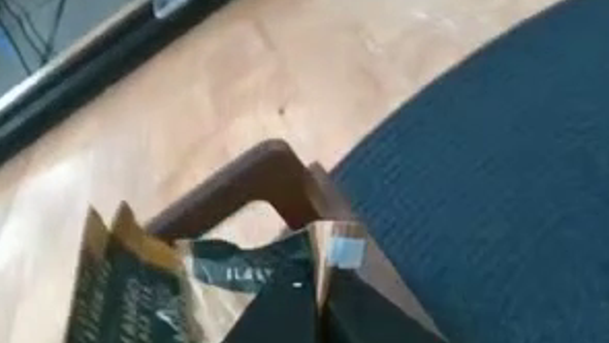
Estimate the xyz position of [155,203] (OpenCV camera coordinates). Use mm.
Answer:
(-79, 17, 346)

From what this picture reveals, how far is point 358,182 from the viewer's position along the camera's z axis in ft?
0.85

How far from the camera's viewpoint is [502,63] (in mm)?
264

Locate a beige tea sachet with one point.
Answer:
(246, 273)

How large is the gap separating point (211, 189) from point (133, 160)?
8.74 inches

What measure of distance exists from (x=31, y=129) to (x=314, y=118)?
302 millimetres

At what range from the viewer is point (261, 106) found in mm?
357

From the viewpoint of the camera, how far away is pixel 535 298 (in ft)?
0.61

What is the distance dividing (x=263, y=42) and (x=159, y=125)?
0.08 metres

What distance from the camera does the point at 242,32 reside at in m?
0.44

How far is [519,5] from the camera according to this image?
0.30m

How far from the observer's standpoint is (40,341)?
31.1 cm

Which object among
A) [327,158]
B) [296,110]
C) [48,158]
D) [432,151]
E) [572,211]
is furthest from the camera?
[48,158]

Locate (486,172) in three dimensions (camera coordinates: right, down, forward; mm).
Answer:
(60, 0, 229)

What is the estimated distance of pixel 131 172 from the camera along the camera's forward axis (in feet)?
1.27

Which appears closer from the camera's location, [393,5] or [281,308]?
[281,308]

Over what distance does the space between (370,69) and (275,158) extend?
15.0cm

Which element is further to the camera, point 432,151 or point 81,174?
point 81,174
